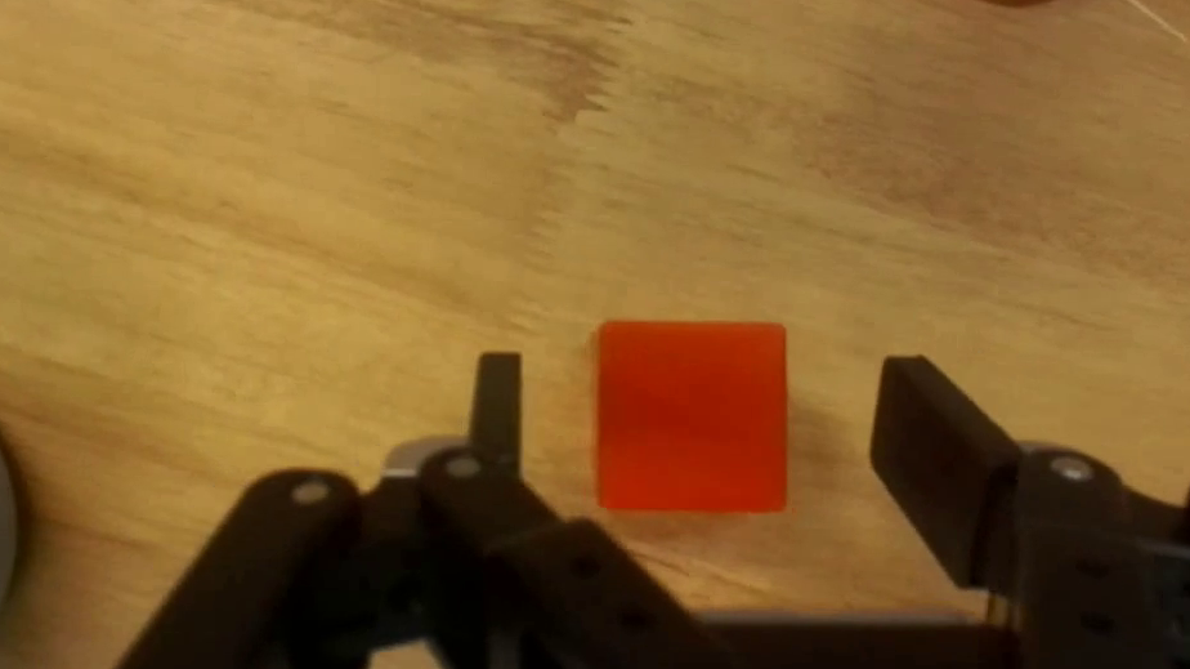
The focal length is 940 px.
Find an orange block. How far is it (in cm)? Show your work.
Location: (693, 418)
Opposite edges: (595, 416), (787, 416)
Apparent size = 787 − 595 = 192 px
Real size ≈ 3.3 cm
Depth = focal length × real size ÷ apparent size = 940 × 3.3 ÷ 192 = 16.2 cm
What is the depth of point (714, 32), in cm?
19.6
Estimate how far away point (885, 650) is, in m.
0.092
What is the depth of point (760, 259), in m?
0.193
